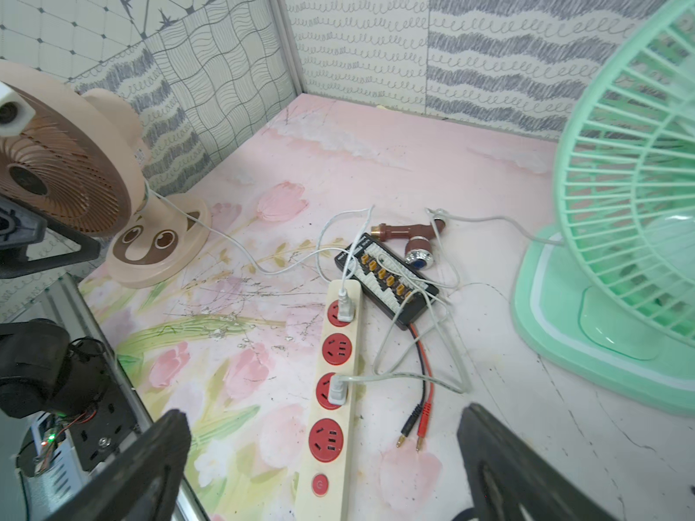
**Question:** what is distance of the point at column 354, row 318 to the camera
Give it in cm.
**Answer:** 38.0

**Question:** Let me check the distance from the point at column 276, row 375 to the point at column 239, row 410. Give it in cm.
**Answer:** 5.8

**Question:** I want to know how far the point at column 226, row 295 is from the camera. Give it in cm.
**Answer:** 46.7

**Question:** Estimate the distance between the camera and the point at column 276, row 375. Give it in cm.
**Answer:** 38.2

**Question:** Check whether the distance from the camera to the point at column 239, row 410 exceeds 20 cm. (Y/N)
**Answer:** Y

